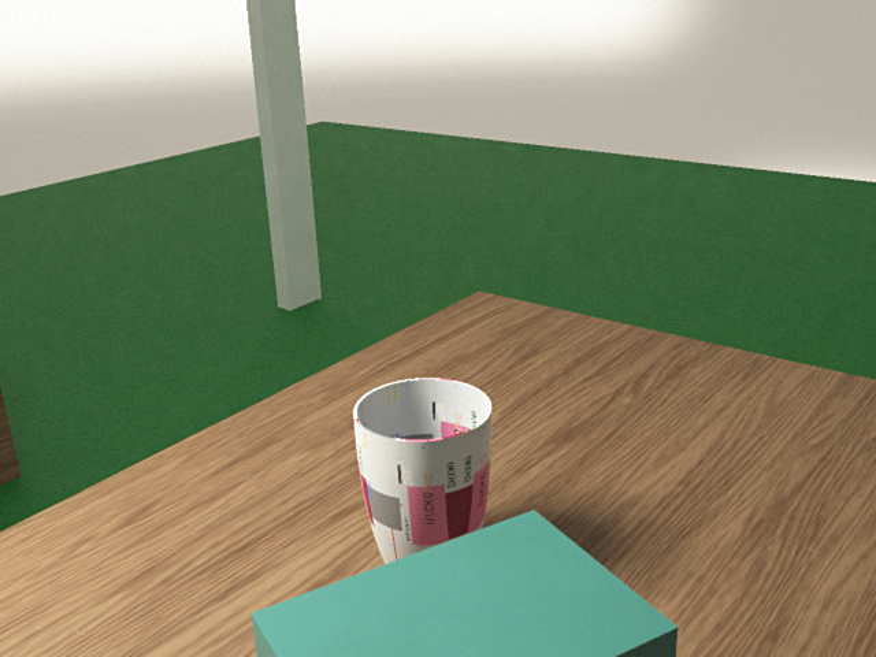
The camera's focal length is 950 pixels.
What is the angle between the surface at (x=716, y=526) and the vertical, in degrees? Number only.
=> 90
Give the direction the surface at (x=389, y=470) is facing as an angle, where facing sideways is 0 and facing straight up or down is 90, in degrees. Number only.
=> 2
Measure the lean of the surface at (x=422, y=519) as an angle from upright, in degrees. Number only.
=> 6
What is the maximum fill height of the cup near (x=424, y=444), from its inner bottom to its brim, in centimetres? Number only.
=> 7.7
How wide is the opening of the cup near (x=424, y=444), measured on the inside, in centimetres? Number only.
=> 5.7
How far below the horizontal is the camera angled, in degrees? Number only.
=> 22
